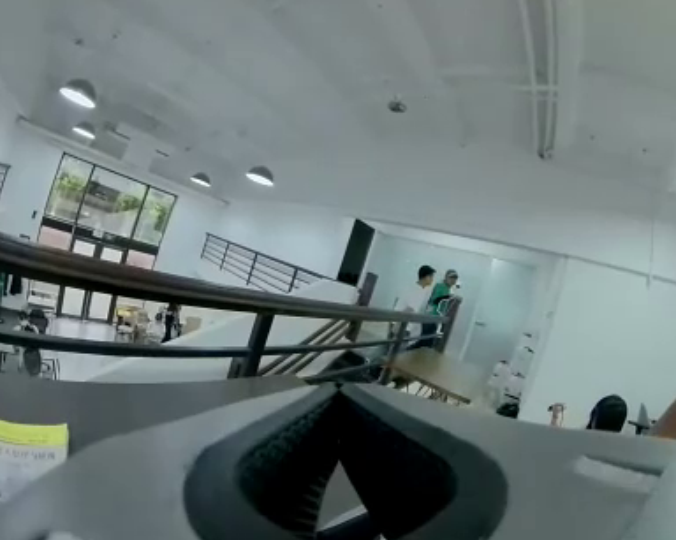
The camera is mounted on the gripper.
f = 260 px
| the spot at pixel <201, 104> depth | 389.0 centimeters |
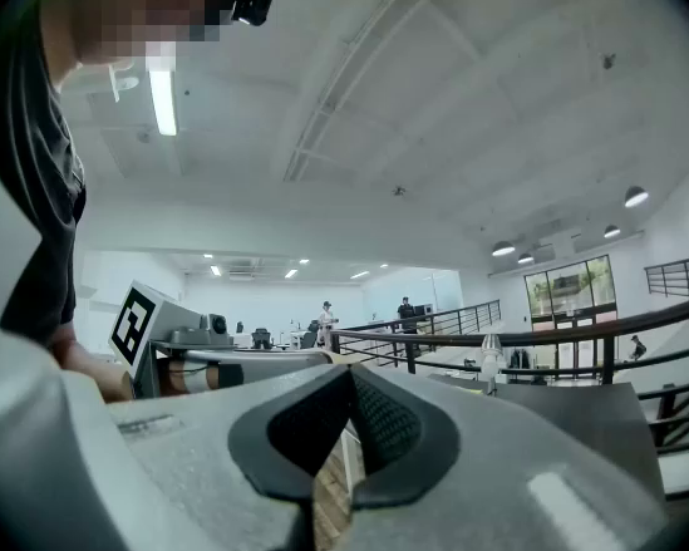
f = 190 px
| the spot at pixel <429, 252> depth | 389.9 centimeters |
